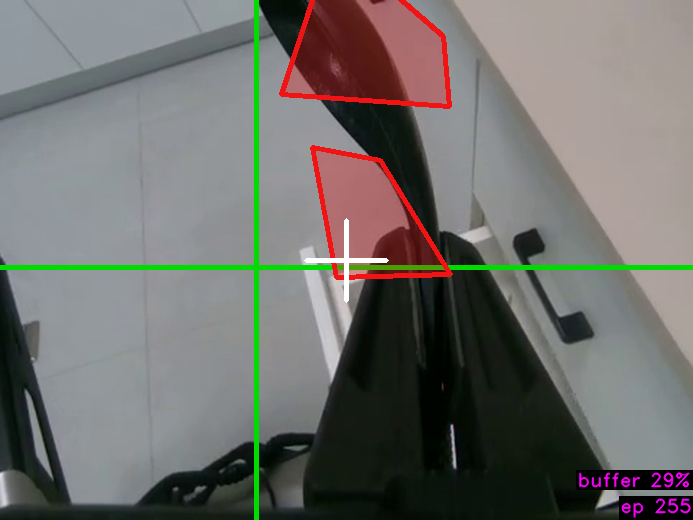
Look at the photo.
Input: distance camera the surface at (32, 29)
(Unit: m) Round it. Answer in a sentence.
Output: The camera is 1.4 meters from the surface at (32, 29).
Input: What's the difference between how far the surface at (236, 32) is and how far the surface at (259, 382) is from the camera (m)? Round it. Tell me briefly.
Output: Roughly 0.4 meters farther from the camera.
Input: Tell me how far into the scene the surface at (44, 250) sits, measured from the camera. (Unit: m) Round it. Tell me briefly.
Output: Estimated at 1.4 meters.
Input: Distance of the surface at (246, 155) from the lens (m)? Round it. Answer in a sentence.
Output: It's roughly 1.4 meters from the lens.
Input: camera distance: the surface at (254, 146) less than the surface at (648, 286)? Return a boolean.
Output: False
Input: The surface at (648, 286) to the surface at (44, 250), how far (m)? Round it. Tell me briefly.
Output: approx 1.6 meters
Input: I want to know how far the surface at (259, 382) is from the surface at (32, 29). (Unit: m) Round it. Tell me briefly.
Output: Approximately 1.2 meters.
